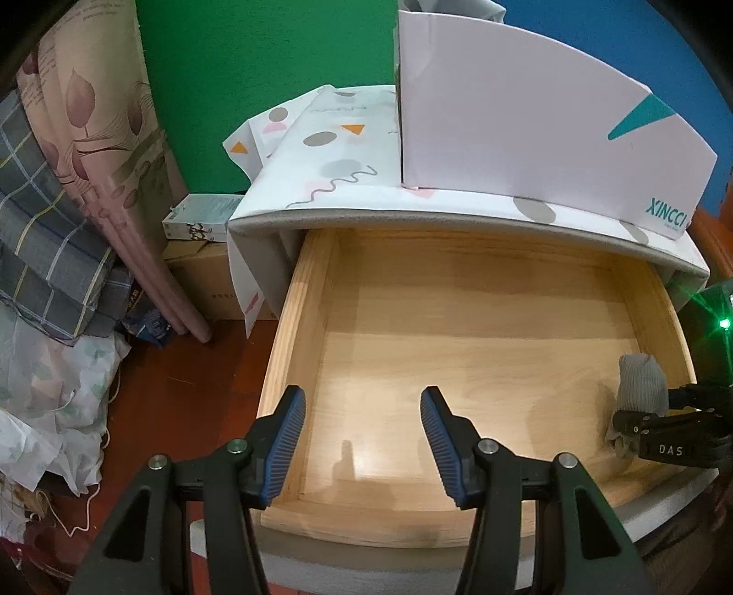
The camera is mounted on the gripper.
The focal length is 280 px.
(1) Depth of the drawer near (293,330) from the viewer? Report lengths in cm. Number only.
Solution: 19.5
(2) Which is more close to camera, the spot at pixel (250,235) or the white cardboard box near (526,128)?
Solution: white cardboard box near (526,128)
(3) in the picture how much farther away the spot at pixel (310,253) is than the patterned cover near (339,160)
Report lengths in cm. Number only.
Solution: 4.1
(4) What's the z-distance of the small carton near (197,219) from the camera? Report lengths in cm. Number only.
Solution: 49.9
